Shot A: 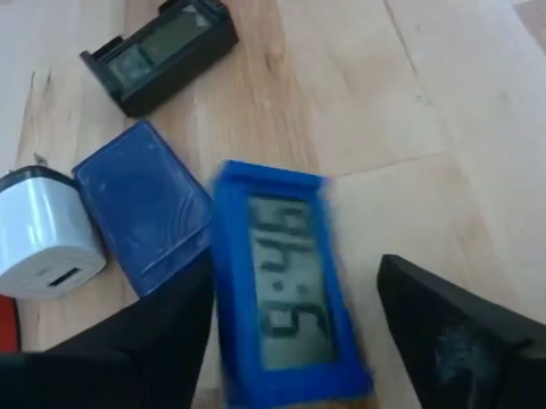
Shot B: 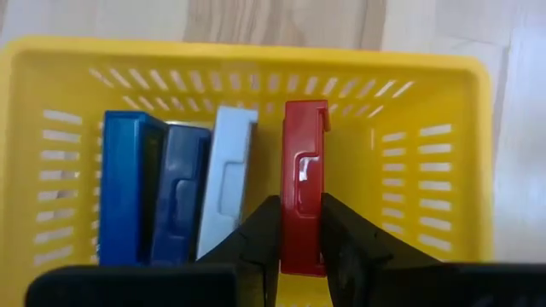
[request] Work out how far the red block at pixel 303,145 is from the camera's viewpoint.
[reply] 3.9 inches
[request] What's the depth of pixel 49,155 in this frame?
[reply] 3.7 inches
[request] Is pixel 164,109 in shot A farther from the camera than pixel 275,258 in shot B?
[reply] yes
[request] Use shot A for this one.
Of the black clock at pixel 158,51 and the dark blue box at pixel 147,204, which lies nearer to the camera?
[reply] the dark blue box
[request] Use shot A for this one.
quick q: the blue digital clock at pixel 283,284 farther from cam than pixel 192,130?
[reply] no
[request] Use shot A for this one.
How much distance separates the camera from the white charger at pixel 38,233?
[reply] 4.3 inches
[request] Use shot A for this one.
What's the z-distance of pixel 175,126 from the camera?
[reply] 6.0 inches
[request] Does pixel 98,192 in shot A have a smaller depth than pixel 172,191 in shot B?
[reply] no
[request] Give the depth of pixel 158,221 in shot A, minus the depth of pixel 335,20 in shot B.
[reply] -1.1 inches
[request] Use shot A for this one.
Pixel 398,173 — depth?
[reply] 4.9 inches
